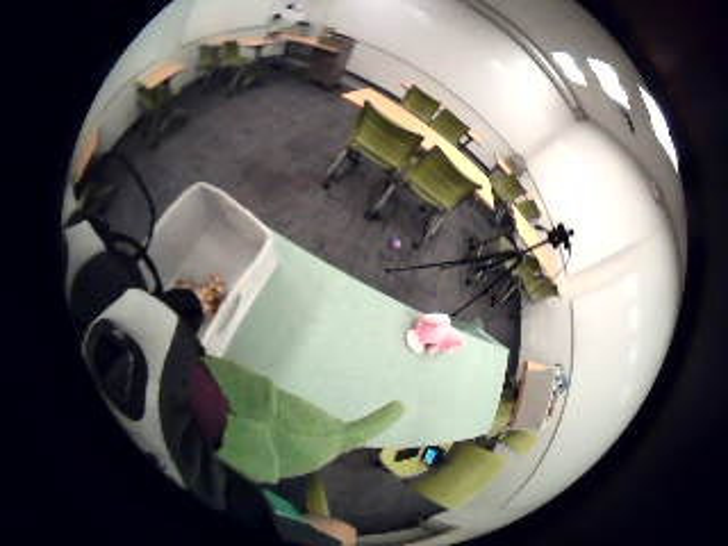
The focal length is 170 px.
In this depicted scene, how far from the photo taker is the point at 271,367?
338mm

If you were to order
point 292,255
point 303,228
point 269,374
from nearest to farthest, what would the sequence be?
point 269,374
point 292,255
point 303,228

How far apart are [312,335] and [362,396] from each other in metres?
0.226

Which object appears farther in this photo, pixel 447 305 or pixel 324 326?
pixel 447 305

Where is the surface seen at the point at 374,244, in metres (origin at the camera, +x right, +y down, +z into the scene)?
(0.042, -0.165, 1.539)

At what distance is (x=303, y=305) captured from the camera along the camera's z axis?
0.427 metres

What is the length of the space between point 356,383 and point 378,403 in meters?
0.102

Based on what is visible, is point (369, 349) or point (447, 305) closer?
point (369, 349)

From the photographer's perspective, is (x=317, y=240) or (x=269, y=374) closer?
(x=269, y=374)

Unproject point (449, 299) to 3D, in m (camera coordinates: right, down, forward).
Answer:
(0.828, 0.378, 1.664)

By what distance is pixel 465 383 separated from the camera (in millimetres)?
547

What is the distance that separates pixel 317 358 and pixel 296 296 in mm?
169

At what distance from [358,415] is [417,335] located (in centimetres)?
30.4

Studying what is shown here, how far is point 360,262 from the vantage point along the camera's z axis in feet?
4.660

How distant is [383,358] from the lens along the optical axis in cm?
46.3

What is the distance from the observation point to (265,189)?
4.227ft

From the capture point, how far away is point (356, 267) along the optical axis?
1.388m

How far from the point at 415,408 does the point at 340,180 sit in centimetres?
186.1

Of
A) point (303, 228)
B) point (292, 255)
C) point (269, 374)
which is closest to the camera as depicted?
point (269, 374)

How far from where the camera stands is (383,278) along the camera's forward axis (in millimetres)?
1452

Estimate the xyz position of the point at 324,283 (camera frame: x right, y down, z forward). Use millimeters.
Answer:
(-127, 57, 471)

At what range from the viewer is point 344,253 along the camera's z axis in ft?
4.564

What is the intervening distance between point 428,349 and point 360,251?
1.047 metres
